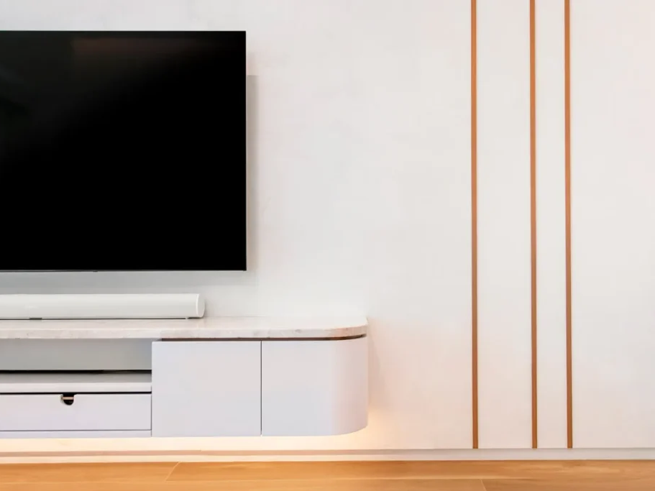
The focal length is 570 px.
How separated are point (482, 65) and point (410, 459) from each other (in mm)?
1418

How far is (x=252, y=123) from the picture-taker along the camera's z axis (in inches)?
79.0

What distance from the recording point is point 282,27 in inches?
79.1

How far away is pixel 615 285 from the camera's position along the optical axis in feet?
6.53

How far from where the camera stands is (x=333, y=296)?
2000 millimetres

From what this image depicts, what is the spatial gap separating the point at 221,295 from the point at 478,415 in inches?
39.3

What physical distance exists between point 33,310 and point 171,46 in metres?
0.98

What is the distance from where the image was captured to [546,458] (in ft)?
6.54

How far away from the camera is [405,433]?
1.99 meters

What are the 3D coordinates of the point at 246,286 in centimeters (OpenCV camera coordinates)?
(-29, 15, 201)

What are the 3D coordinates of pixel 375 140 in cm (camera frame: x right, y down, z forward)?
(17, -37, 200)

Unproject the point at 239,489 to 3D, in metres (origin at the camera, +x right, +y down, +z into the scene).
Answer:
(-0.27, 0.76, 1.77)

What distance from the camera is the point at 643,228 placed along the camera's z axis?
1991 millimetres

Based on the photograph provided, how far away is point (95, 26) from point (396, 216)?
1255 millimetres

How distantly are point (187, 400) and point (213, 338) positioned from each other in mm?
196

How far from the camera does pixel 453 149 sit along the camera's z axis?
2.00m

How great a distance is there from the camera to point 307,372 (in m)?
1.68

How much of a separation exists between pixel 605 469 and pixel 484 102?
132 cm
